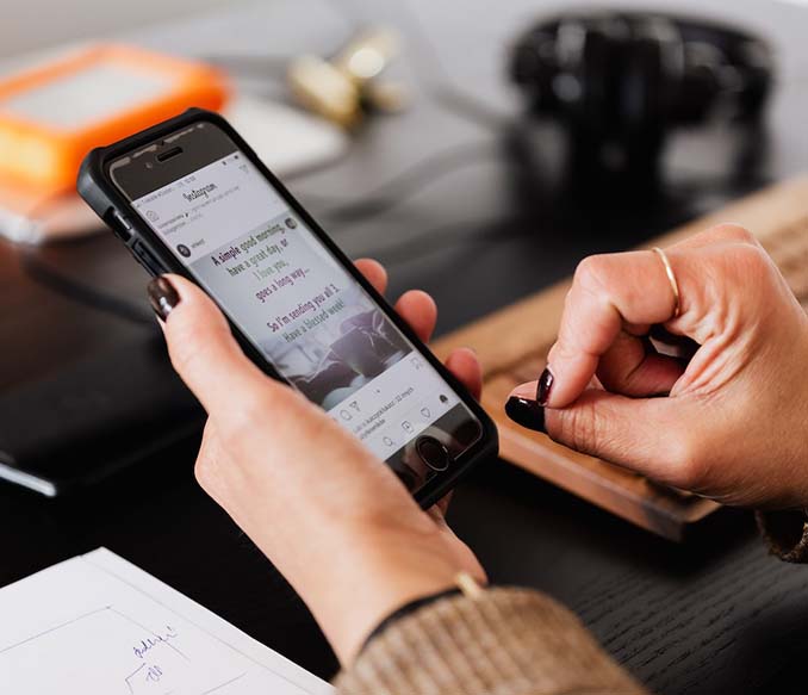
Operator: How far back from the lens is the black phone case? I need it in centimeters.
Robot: 52.9 centimetres.
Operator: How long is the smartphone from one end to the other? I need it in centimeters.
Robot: 14.0 centimetres.
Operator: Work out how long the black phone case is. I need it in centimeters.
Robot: 14.3 centimetres.
